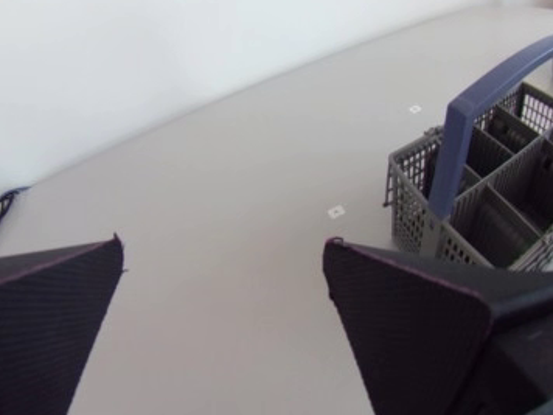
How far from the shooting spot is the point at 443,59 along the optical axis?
592 mm

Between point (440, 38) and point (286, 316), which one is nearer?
point (286, 316)

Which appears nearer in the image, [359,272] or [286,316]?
[359,272]

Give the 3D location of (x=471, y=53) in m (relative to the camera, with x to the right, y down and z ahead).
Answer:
(0.407, -0.286, 0.585)

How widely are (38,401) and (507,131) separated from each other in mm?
402

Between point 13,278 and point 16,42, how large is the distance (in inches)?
25.47

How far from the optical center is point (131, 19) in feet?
1.69

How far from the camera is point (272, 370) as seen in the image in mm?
311

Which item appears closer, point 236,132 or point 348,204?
point 348,204

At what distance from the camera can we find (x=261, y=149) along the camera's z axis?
535mm

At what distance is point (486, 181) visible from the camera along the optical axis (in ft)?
0.84

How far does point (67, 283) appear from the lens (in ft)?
0.23

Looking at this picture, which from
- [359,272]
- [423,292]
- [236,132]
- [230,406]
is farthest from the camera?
[236,132]

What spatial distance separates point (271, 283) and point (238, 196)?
0.485ft

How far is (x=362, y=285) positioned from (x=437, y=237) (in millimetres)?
187

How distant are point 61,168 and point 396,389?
767 mm

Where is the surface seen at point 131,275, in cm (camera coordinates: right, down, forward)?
(-18.3, 9.3, 42.3)

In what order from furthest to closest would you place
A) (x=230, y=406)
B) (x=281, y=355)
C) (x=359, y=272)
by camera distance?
(x=281, y=355), (x=230, y=406), (x=359, y=272)

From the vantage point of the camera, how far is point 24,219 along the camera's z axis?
0.56m

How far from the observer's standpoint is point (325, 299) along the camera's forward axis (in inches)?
13.85

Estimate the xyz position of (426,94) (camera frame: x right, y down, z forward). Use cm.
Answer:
(25.8, -17.9, 53.3)

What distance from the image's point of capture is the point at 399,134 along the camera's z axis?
1.592 ft

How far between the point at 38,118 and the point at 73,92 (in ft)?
0.32
